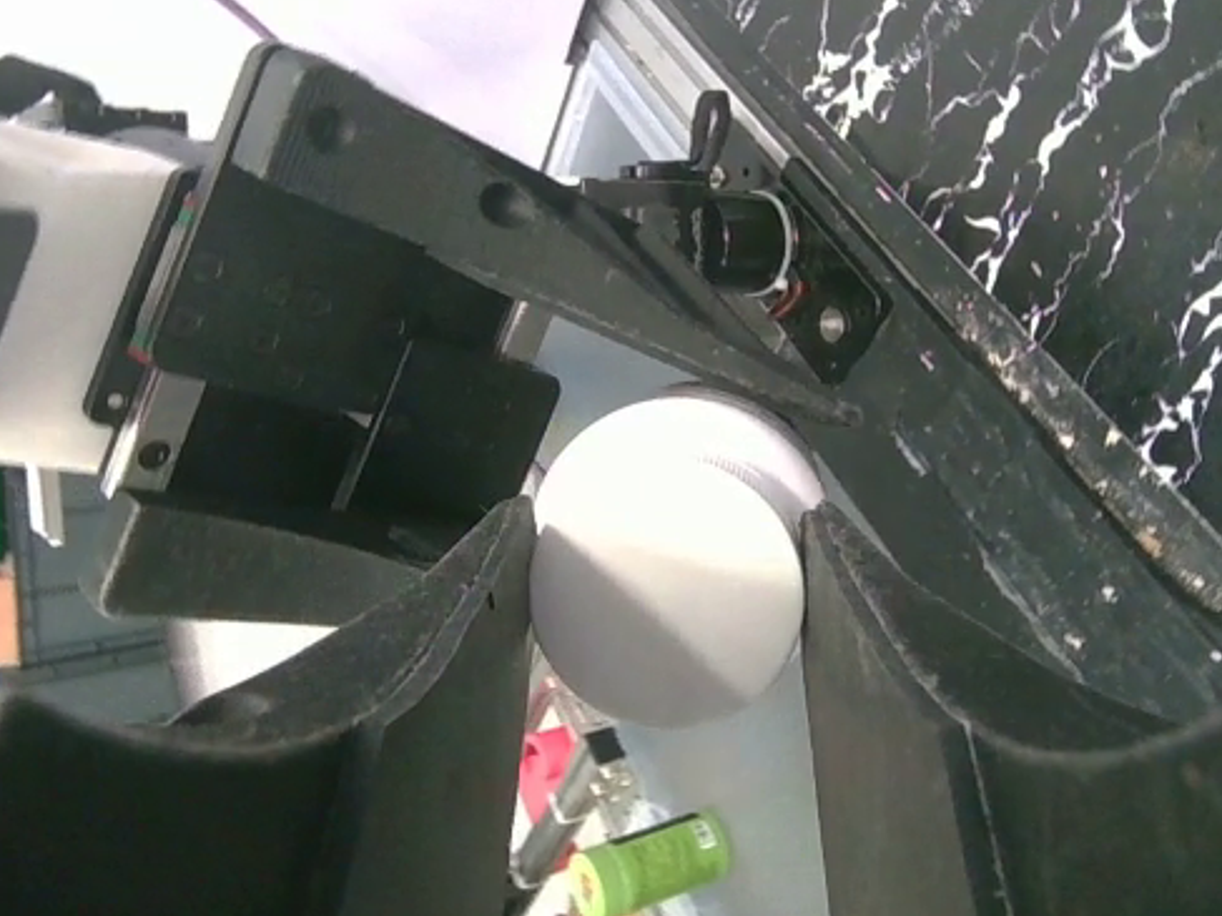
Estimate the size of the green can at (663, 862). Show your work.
Real size ≈ 11.7 cm
Endpoints: (574, 895), (727, 839)
Apparent size = √((727 − 574)² + (895 − 839)²) = 163 px
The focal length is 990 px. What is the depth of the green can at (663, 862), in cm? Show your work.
Distance = focal length × real size ÷ apparent size = 990 × 11.7 ÷ 163 = 71.1 cm
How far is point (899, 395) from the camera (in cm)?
55.2
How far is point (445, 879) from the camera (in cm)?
8.9
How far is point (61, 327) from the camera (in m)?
0.168
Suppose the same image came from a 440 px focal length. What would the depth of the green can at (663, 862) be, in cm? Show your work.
Distance = focal length × real size ÷ apparent size = 440 × 11.7 ÷ 163 = 31.6 cm
